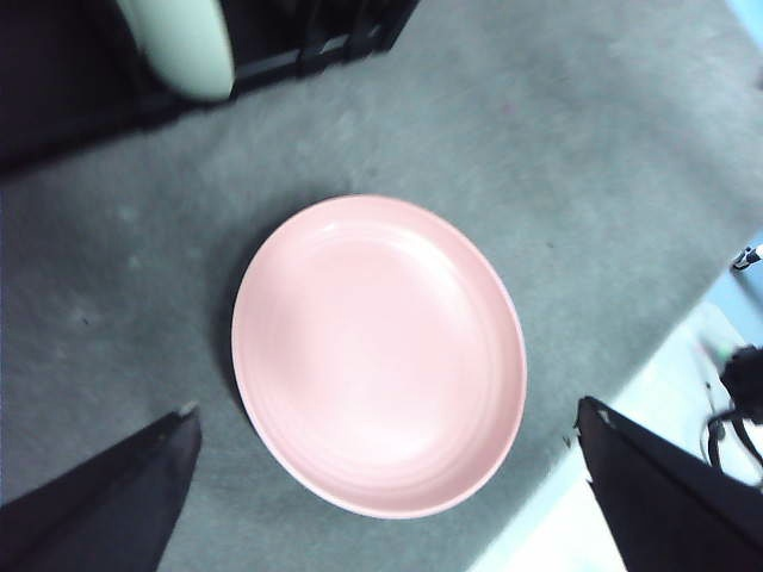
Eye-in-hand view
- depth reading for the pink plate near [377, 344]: 36.2 cm.
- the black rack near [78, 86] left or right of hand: Left.
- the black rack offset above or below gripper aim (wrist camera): Up by 7.0 cm.
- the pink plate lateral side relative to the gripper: Left.
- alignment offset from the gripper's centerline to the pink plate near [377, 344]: Left by 1.0 cm, then down by 9.2 cm.
